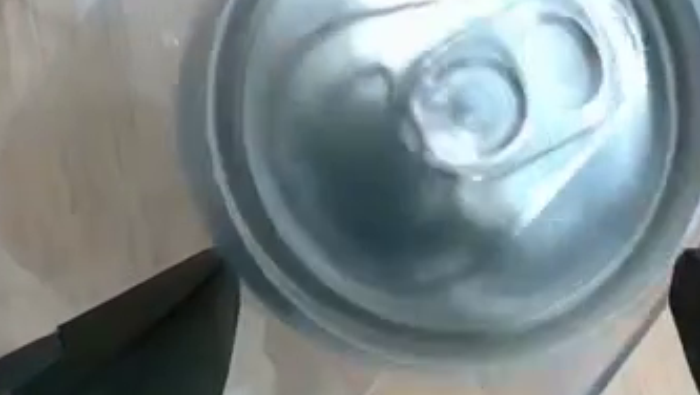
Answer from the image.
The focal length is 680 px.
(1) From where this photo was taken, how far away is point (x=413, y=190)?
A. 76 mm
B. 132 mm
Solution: A
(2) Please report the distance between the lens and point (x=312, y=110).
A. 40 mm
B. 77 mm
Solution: B
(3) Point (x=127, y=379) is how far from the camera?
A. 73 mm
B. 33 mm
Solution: A
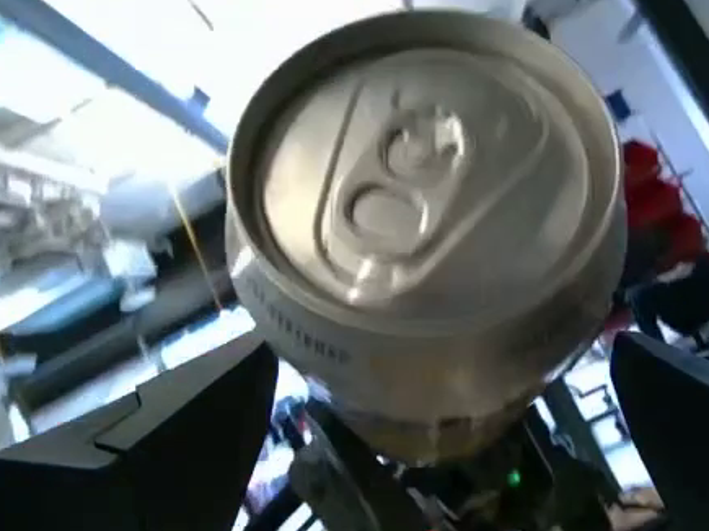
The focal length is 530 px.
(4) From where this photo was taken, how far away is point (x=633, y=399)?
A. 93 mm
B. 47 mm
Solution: A
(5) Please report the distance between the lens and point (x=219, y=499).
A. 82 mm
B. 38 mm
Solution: A
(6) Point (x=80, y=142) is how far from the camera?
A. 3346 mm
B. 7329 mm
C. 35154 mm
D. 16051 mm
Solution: A
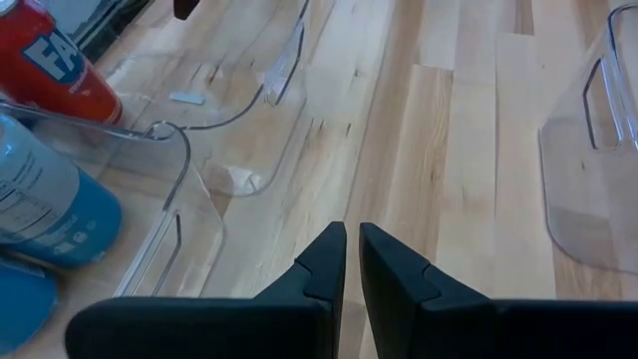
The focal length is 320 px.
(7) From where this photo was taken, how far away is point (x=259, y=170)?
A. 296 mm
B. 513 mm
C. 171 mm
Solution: A
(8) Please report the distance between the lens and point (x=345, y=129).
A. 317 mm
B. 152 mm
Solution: A
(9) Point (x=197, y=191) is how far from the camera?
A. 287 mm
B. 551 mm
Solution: A
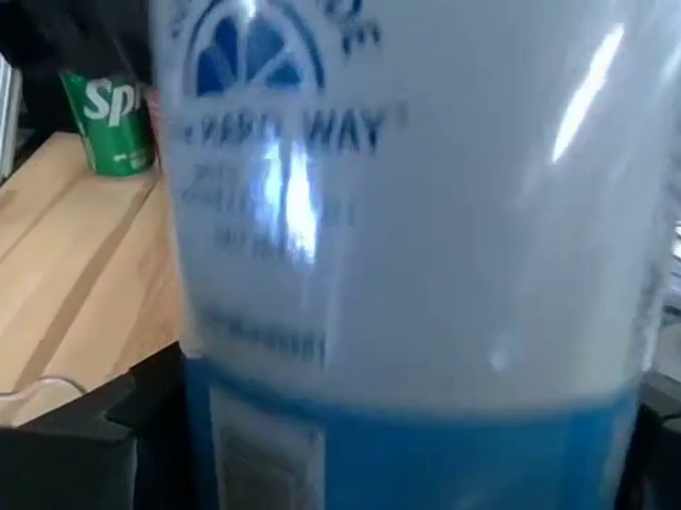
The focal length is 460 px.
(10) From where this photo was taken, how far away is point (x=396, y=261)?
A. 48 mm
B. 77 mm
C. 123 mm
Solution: A
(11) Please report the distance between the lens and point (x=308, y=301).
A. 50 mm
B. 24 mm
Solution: A
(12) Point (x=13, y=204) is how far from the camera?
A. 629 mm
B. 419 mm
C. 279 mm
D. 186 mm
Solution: B
